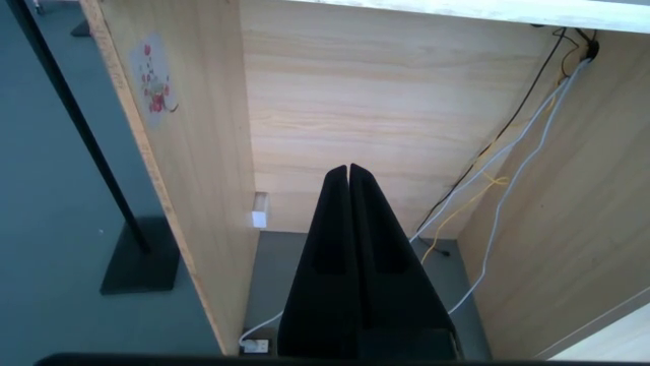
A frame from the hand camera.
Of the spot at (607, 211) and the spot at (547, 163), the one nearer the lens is the spot at (607, 211).
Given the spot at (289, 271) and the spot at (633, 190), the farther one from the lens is the spot at (289, 271).
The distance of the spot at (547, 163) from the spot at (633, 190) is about twenty centimetres.
